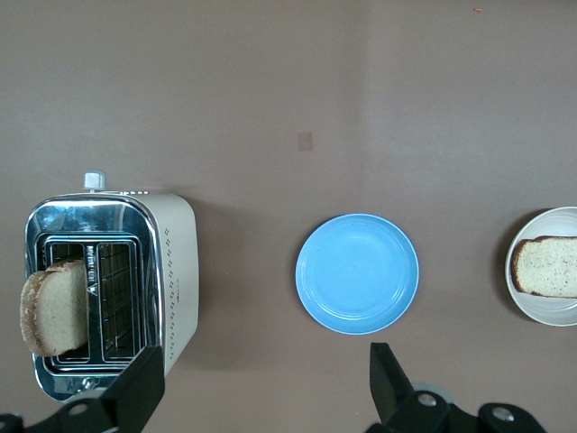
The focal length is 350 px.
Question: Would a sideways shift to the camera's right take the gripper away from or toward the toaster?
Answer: away from

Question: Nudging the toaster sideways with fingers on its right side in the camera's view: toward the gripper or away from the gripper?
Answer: away from the gripper

